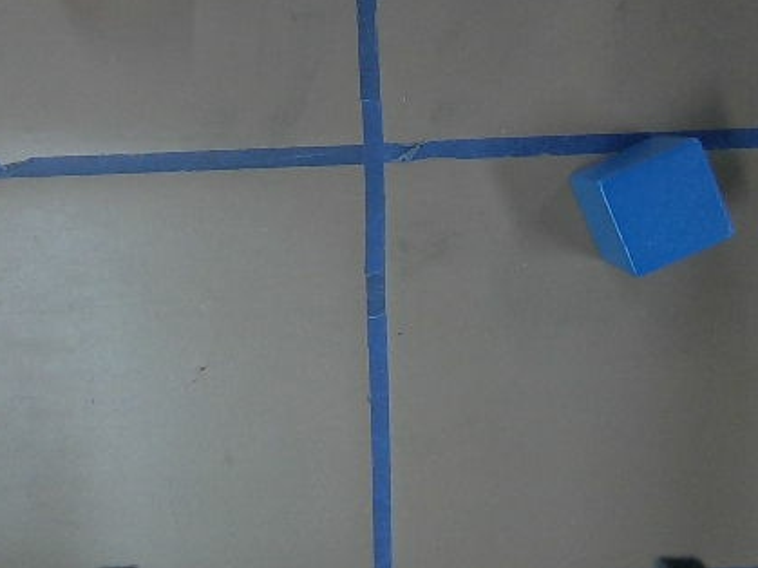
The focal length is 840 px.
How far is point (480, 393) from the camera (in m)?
0.447
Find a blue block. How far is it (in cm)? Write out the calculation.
Location: (653, 207)
Endpoints: (629, 149), (676, 260)
Size in pixels = √((676 - 629)² + (260 - 149)²) = 121 px
Real size ≈ 5.8 cm
Depth = focal length × real size / size in pixels = 840 × 5.8 / 121 = 40.3 cm
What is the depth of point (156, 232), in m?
0.434
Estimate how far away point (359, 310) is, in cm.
44.0
